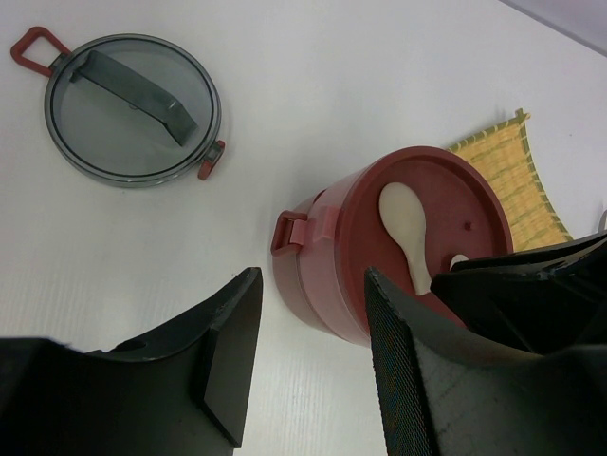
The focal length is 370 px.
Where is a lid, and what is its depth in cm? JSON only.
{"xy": [123, 123], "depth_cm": 33.2}
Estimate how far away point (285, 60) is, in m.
0.408
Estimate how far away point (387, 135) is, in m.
0.447
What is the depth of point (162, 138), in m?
0.338
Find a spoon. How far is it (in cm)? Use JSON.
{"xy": [401, 209], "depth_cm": 24.1}
